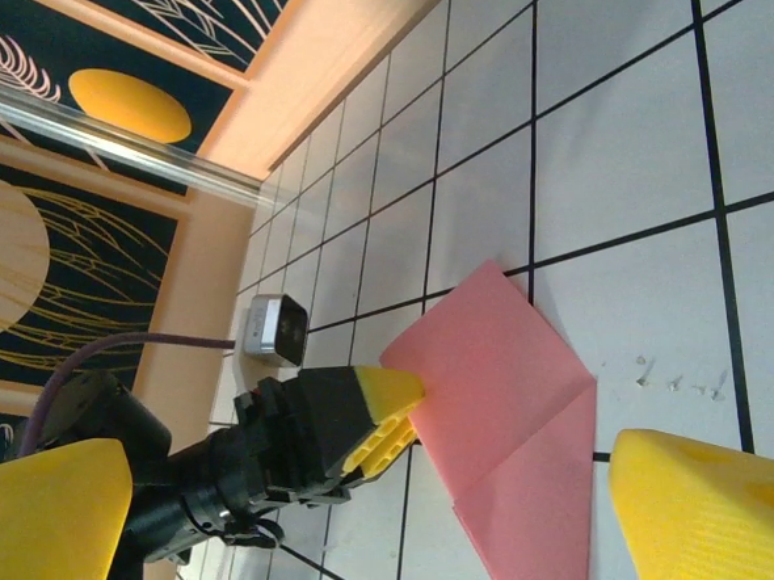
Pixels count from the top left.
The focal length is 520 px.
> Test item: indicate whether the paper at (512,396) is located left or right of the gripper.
Right.
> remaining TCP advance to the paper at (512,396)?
Around 14.9 cm.
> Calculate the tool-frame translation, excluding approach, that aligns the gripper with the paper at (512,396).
8.2 cm to the right, then 11.1 cm down.
